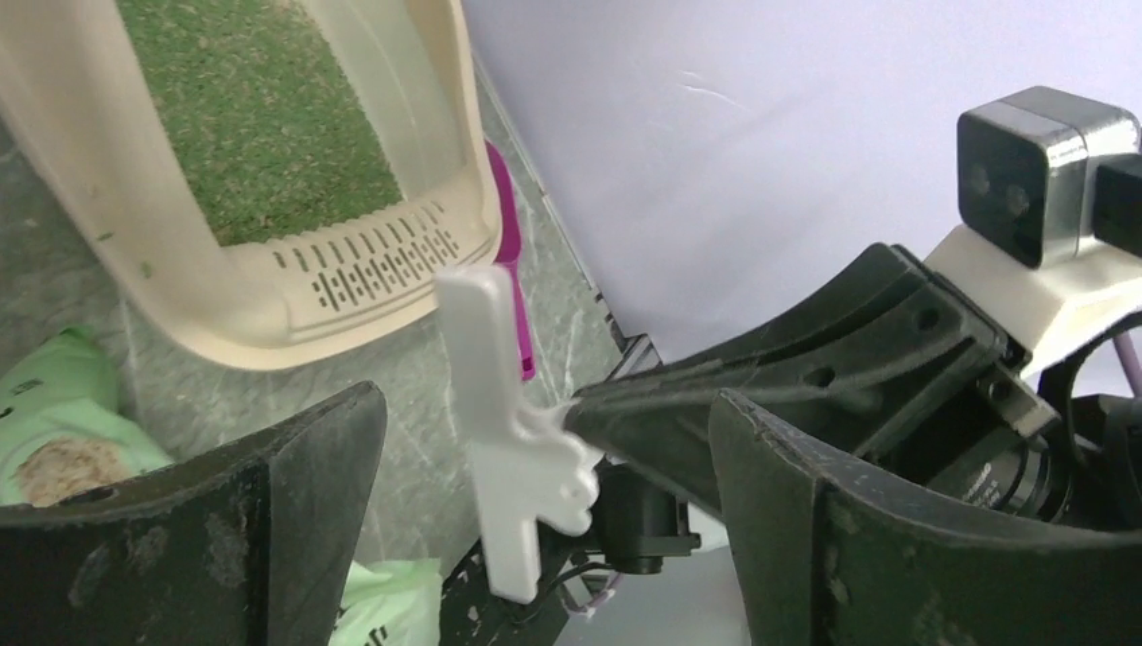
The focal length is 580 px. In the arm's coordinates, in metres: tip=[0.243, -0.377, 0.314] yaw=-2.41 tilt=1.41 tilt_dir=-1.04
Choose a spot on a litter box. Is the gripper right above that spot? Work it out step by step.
Litter box: pixel (271, 303)
Where the gripper would land: (153, 495)
Offset right in the picture ≈ -0.001 m
Offset up in the picture ≈ 0.089 m
Picture right, in the arm's axes = (cos(yaw), sin(yaw)) = (cos(-2.41), sin(-2.41)) = (-0.744, -0.668)
Picture up, in the arm's axes = (-sin(yaw), cos(yaw)) = (0.668, -0.744)
Move = offset right × picture right + offset up × picture up = -0.001 × (-0.744, -0.668) + 0.089 × (0.668, -0.744) = (0.060, -0.066) m
Target = tip + move = (0.243, -0.377) + (0.060, -0.066) = (0.303, -0.443) m
Distance to move = √(0.060² + (-0.066)²) = 0.089 m
Lined up (within 0.02 m)? 0.089 ≥ 0.02, so no
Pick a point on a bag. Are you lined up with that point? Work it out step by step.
Bag: pixel (391, 599)
Where the gripper would land: (153, 495)
Offset right in the picture ≈ 0.101 m
Offset up in the picture ≈ -0.052 m
Picture right, in the arm's axes = (cos(yaw), sin(yaw)) = (cos(-2.41), sin(-2.41)) = (-0.744, -0.668)
Picture up, in the arm's axes = (-sin(yaw), cos(yaw)) = (0.668, -0.744)
Move = offset right × picture right + offset up × picture up = 0.101 × (-0.744, -0.668) + (-0.052) × (0.668, -0.744) = (-0.110, -0.029) m
Target = tip + move = (0.243, -0.377) + (-0.110, -0.029) = (0.133, -0.406) m
Distance to move = √((-0.110)² + (-0.029)²) = 0.114 m
Lined up (within 0.02 m)? 0.114 ≥ 0.02, so no
